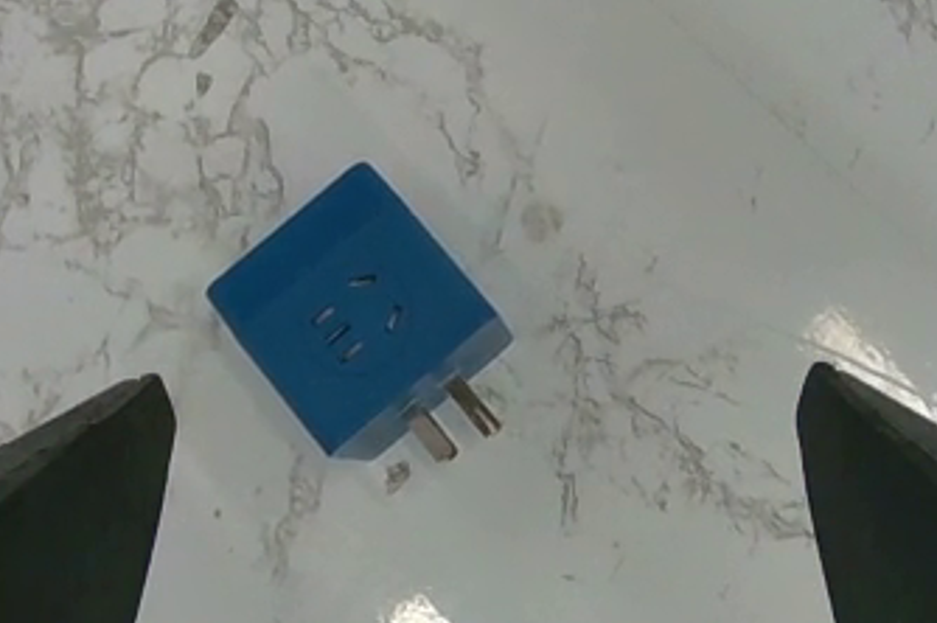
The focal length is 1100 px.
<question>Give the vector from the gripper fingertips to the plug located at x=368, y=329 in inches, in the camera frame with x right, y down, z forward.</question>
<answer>(-1.2, 0.0, 5.7)</answer>
